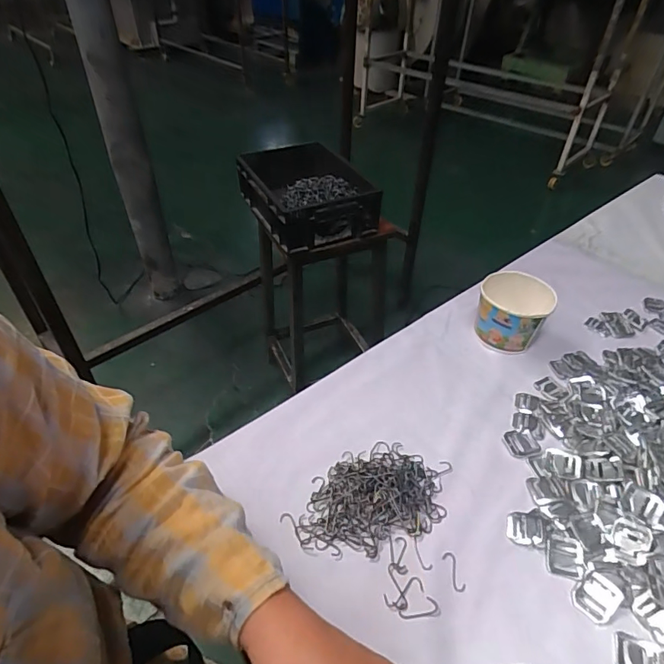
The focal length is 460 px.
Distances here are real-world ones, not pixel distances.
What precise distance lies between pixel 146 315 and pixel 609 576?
1803 mm

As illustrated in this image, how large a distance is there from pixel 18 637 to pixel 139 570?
0.297 ft

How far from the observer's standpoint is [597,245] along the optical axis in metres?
0.813

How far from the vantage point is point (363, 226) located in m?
1.090

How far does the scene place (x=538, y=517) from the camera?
44.2 centimetres

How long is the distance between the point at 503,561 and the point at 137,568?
12.27 inches

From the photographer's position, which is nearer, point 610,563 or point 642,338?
point 610,563

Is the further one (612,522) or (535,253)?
(535,253)

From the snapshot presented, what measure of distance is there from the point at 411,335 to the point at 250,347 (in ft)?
3.489

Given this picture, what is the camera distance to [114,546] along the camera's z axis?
0.975 feet

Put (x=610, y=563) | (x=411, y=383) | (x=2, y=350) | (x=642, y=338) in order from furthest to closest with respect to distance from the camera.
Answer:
(x=642, y=338), (x=411, y=383), (x=610, y=563), (x=2, y=350)

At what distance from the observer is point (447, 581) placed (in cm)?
40.1

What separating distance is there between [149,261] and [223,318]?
1.294ft

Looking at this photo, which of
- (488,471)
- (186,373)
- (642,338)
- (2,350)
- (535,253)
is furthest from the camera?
(186,373)

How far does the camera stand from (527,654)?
362 mm

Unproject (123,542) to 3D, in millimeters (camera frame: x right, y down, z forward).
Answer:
(-133, 135, 295)

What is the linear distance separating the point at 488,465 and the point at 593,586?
133 mm

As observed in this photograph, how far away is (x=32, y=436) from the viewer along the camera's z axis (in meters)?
0.237

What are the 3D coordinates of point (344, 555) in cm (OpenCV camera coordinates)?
(1.2, 20.2, 41.5)

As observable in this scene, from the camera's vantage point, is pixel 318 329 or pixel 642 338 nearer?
pixel 642 338

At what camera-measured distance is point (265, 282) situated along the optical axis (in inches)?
58.62

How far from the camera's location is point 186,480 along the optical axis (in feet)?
1.040

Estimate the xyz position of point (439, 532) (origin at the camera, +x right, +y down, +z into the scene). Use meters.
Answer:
(0.101, 0.189, 0.433)
